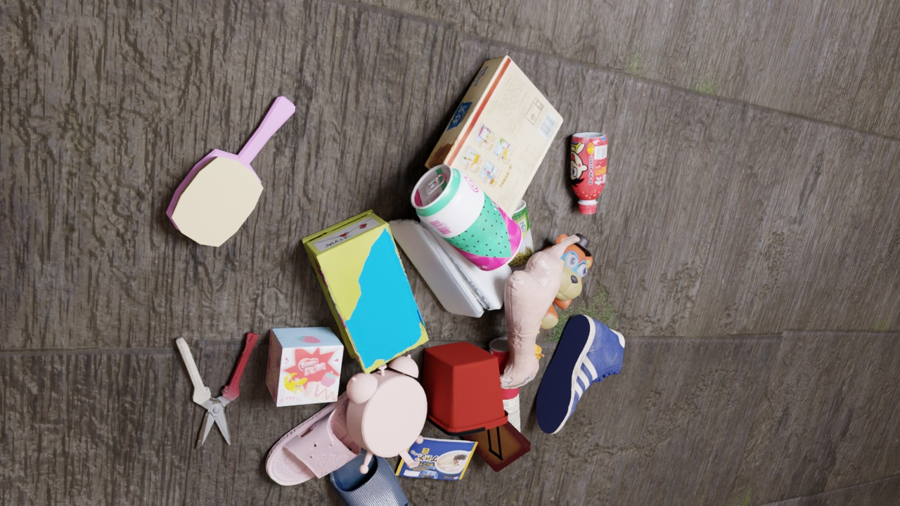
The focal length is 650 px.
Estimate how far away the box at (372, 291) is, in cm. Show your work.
Edge pixels: (341, 221), (398, 356)
Physical size parallel to the image plane ≈ 22.3 cm
Size in pixels = √((398 − 341)² + (356 − 221)²) = 147 px
Distance from the camera = focal length × physical size / size in pixels = 650 × 22.3 / 147 = 98.6 cm
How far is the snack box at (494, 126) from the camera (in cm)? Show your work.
Edge pixels: (504, 56), (511, 215)
Physical size parallel to the image plane ≈ 24.5 cm
Size in pixels = √((511 − 504)² + (215 − 56)²) = 159 px
Distance from the camera = focal length × physical size / size in pixels = 650 × 24.5 / 159 = 100.2 cm
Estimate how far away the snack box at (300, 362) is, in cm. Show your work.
Edge pixels: (303, 327), (303, 405)
Physical size parallel to the image plane ≈ 11.7 cm
Size in pixels = 405 − 327 = 78 px
Distance from the camera = focal length × physical size / size in pixels = 650 × 11.7 / 78 = 97.5 cm
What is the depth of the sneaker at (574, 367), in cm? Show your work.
Edge pixels: (598, 320), (548, 434)
Physical size parallel to the image plane ≈ 23.9 cm
Size in pixels = √((598 − 548)² + (434 − 320)²) = 124 px
Distance from the camera = focal length × physical size / size in pixels = 650 × 23.9 / 124 = 125.3 cm
